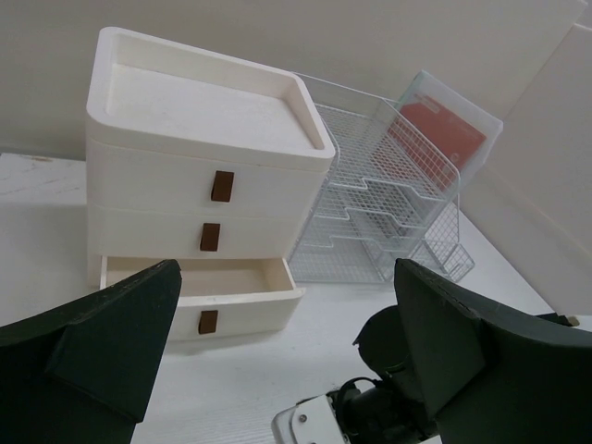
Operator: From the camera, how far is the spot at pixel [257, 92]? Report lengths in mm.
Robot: 528 mm.
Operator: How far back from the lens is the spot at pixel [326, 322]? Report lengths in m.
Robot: 0.574 m.
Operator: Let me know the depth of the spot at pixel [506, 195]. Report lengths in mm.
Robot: 955 mm.
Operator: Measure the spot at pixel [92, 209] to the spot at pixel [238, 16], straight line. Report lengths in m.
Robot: 0.425 m.
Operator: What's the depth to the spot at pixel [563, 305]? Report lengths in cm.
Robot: 82.2 cm.
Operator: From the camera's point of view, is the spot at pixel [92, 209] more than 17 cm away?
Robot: Yes.
